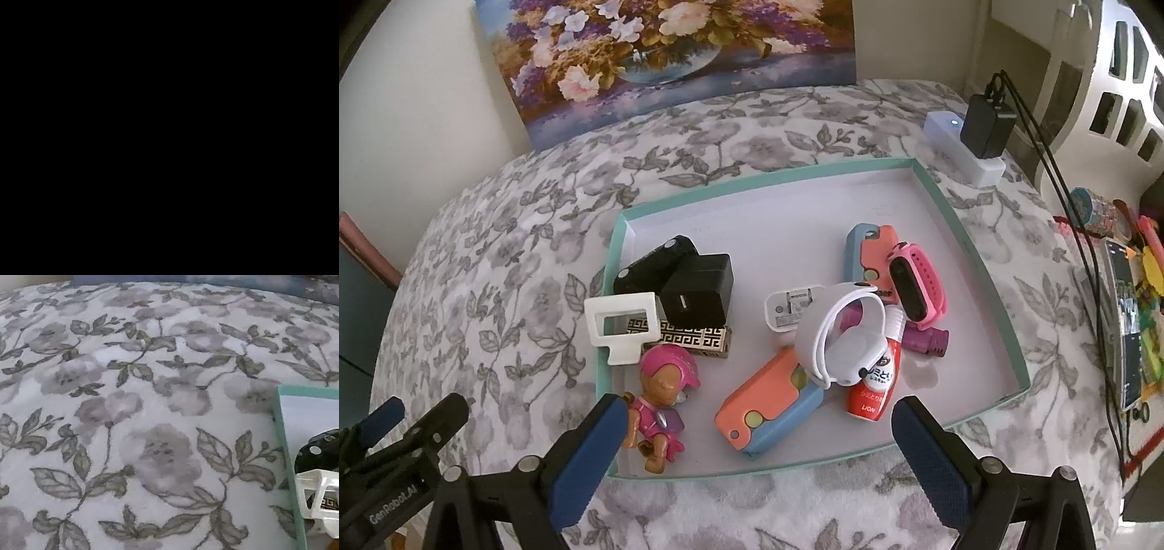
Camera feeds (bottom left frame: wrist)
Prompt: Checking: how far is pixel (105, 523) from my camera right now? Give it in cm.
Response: Depth: 23 centimetres.

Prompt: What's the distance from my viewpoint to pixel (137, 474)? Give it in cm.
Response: The depth is 26 centimetres.

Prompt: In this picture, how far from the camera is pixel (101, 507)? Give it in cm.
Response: Depth: 24 centimetres.

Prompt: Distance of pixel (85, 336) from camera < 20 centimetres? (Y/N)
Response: N

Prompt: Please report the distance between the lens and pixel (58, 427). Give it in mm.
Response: Pixel (58, 427) sits about 298 millimetres away.

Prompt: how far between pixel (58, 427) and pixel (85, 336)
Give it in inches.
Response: Looks like 6 inches.

